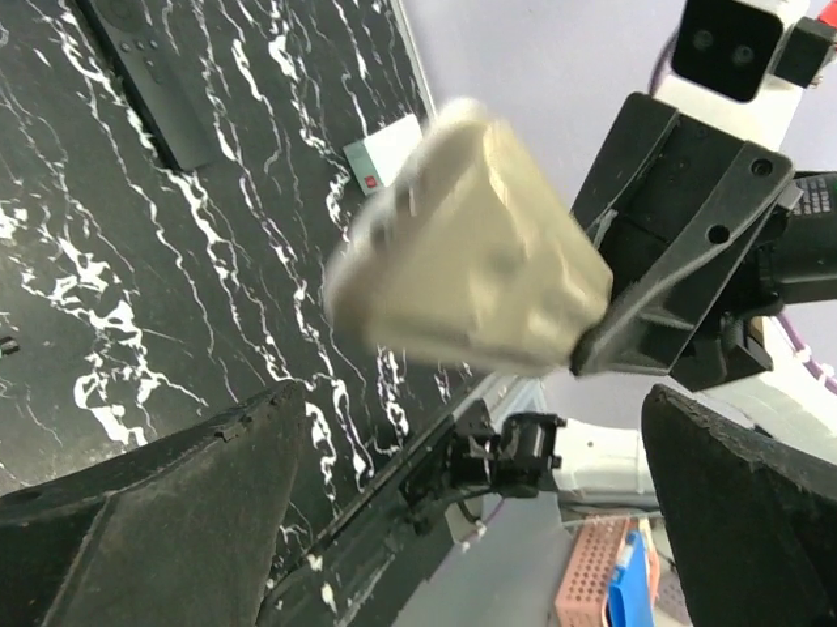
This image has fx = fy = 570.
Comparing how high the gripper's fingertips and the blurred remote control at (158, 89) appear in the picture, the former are lower.
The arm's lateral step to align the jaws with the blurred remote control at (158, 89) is 24 centimeters left.
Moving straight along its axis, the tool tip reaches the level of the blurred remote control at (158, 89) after 32 centimeters.
